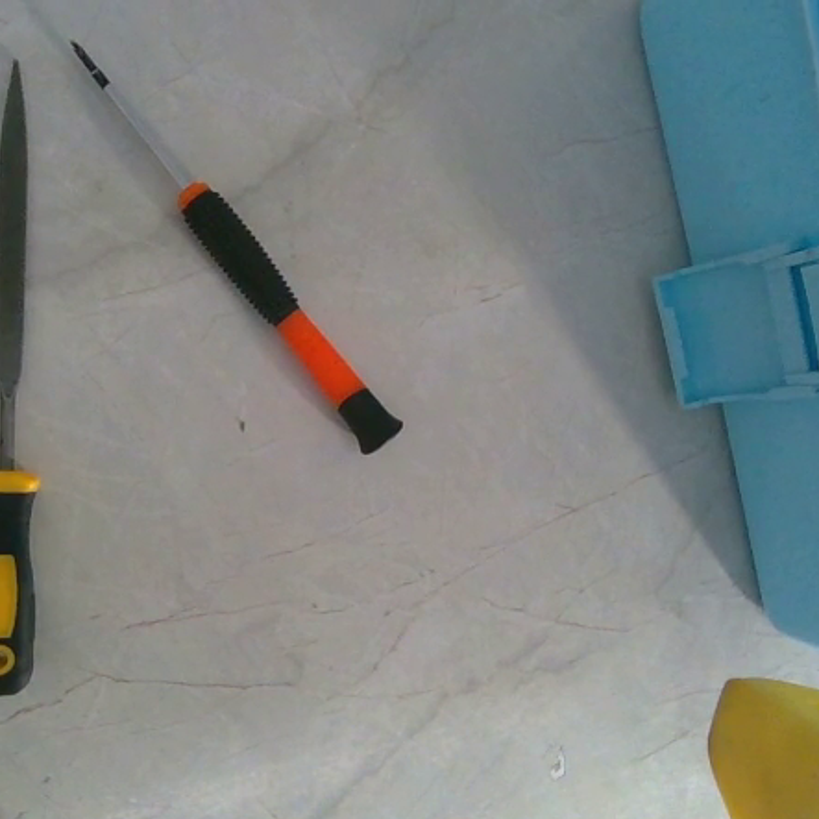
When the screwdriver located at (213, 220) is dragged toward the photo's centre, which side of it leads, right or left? Right.
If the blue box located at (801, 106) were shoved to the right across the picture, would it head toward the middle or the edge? The edge.
